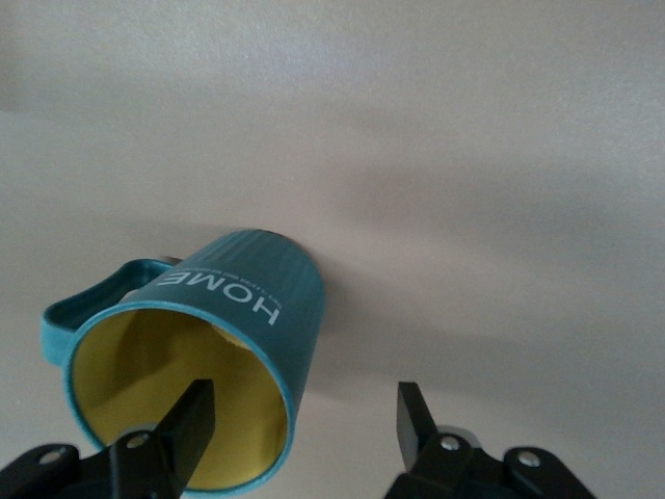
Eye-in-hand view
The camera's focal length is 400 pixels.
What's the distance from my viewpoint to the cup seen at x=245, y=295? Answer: 14.1 centimetres, roughly.
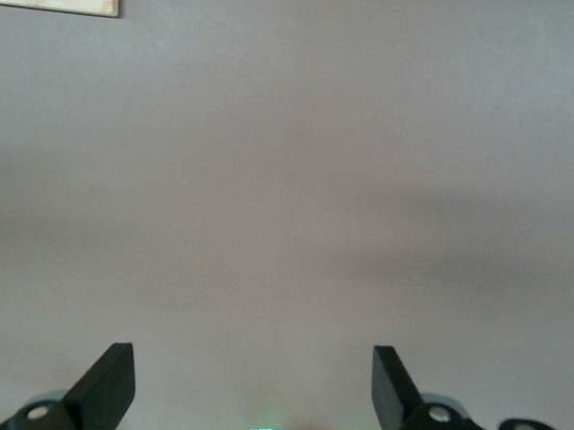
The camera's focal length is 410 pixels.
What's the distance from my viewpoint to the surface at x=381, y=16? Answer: 49.4 centimetres, roughly.
